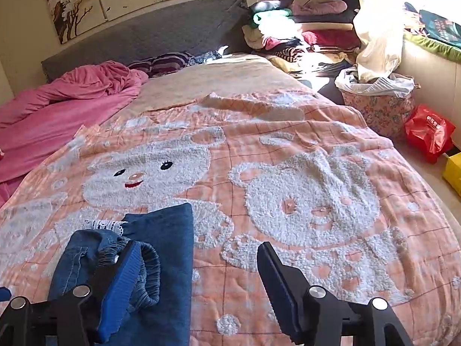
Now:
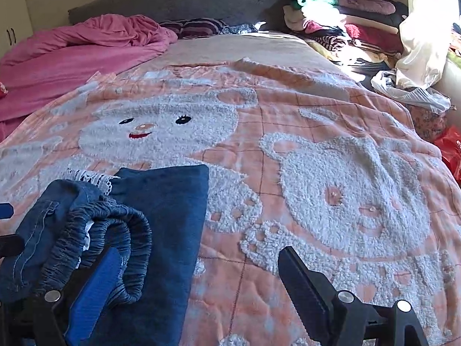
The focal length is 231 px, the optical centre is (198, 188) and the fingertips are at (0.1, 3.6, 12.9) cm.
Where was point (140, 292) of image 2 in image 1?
[158, 297]
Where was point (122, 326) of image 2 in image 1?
[149, 323]
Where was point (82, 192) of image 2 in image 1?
[104, 237]
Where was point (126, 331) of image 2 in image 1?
[153, 326]
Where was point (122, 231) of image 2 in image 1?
[138, 258]
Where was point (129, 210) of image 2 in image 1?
[141, 243]
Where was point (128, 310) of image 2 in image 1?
[151, 312]
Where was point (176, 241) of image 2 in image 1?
[177, 260]
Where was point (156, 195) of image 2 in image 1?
[158, 231]
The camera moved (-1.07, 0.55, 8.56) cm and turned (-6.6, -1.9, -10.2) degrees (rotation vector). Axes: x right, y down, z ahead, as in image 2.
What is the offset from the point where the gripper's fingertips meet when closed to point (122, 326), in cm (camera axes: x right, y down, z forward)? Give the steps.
Same point in image 1: (149, 323)
Lens distortion: large, but it has little effect on this depth
With the camera's turn undone = (149, 323) rotated by (6.6, 1.9, 10.2) degrees = (140, 279)
Parallax in y = 279 − 326 = -47 px
Pixels from centre = 279 − 188 = 91 px
Depth = (focal length × move down − pixels from centre × move ahead) ÷ parallax = (231 × 0.55 − 91 × 8.56) ÷ (-47) = (127.05 − 778.96) ÷ (-47) = -651.91 ÷ (-47) = 13.9 cm
Right of the camera ≈ -5.6 cm
Down from the camera ≈ 10.0 cm
Offset = (right, down, depth) − fingertips = (-5.6, 10.0, 13.9) − (0.1, 3.6, 12.9) = (-5.7, 6.4, 1.0) cm
If I closed now, would that point be between the fingertips? no
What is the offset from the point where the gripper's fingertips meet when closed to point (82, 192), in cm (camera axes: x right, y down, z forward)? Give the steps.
Same point in image 1: (104, 237)
Lens distortion: large, but it has little effect on this depth
With the camera's turn undone = (104, 237) rotated by (6.6, 1.9, 10.2) degrees = (109, 193)
Parallax in x = 109 − 82 = 27 px
Pixels from centre = 109 − 198 = -89 px
Depth = (focal length × move right − pixels from centre × move ahead) ÷ parallax = (231 × (-1.07) − (-89) × 8.56) ÷ 27 = (-247.17 − (-761.84)) ÷ 27 = 514.67 ÷ 27 = 19.1 cm
Right of the camera ≈ -10.6 cm
Down from the camera ≈ 0.4 cm
Offset = (right, down, depth) − fingertips = (-10.6, 0.4, 19.1) − (0.1, 3.6, 12.9) = (-10.7, -3.2, 6.2) cm
If I closed now, would that point be between the fingertips? no
